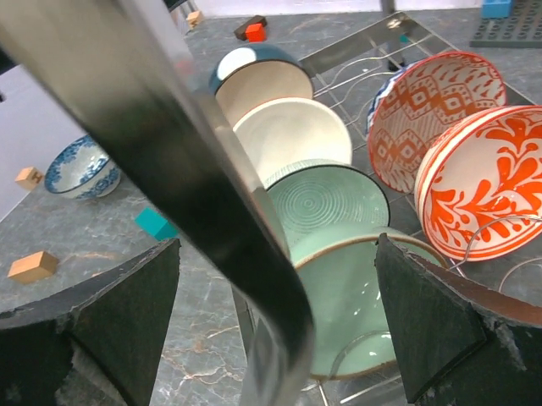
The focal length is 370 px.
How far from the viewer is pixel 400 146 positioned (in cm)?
30.7

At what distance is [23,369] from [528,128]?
0.285 metres

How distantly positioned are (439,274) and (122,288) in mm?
87

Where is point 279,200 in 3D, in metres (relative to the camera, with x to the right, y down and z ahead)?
(0.006, -0.001, 0.250)

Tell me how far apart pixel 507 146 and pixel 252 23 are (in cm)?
56.7

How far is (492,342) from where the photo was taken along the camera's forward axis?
0.216 feet

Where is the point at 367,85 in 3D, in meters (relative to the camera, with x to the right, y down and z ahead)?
(0.131, -0.159, 0.489)

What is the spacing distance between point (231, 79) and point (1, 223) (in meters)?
0.514

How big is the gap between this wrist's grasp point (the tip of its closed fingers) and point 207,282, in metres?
0.260

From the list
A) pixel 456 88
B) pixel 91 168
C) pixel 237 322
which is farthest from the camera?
pixel 91 168

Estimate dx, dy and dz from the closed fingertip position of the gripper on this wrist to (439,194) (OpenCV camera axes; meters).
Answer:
(0.121, -0.024, 0.113)

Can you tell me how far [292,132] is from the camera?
0.314 m

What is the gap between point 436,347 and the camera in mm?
90

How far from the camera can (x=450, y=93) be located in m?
0.289

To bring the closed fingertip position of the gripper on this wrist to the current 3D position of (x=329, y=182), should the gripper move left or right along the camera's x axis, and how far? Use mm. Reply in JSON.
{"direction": "right", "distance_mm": 39}

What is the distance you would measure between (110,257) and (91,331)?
1.386 feet

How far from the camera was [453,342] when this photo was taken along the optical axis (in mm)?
81

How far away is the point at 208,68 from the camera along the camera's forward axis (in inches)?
26.61

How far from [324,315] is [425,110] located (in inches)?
7.35

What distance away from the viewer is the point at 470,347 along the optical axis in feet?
0.241

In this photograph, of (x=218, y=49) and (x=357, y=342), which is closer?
(x=357, y=342)

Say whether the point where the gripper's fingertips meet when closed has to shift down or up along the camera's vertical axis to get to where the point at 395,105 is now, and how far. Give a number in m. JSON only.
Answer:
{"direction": "up", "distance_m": 0.096}

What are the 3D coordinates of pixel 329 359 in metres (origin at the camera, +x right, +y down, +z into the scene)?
(0.038, 0.102, 0.235)

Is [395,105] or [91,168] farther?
[91,168]

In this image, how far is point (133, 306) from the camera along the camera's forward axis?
4.03 inches

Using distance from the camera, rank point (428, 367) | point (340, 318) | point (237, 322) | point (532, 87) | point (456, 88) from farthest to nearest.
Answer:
point (532, 87)
point (237, 322)
point (456, 88)
point (340, 318)
point (428, 367)

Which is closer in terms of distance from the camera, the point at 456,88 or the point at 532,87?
the point at 456,88
